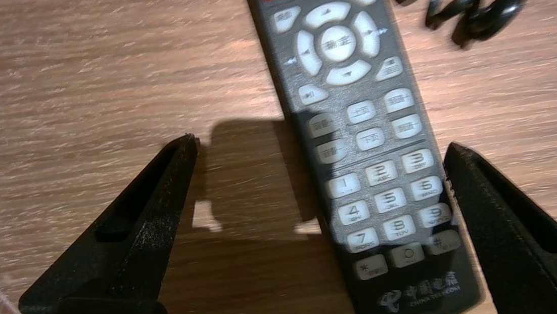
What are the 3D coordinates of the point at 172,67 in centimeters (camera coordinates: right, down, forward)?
(-4.5, -3.8, 14.1)

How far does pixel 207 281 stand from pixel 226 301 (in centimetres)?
1.2

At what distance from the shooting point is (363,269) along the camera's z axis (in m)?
0.123

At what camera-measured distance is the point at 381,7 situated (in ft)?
0.399

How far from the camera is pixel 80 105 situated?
0.465 ft

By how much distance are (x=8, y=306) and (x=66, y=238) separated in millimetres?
35

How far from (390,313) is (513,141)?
92 mm

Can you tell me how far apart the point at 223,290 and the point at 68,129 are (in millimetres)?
94

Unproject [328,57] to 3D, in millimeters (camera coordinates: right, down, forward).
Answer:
(19, -37, 122)

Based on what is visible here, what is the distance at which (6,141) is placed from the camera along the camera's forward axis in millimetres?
142

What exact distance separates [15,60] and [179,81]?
2.66 inches

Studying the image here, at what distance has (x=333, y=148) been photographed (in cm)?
12.3

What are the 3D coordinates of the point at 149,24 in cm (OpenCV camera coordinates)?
(-5.4, -5.6, 14.2)

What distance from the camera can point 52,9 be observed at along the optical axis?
0.142 m

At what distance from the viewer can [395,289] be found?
0.123m

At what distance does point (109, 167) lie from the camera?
0.142 m

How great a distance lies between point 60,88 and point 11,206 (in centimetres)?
5.3

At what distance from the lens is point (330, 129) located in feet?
0.403
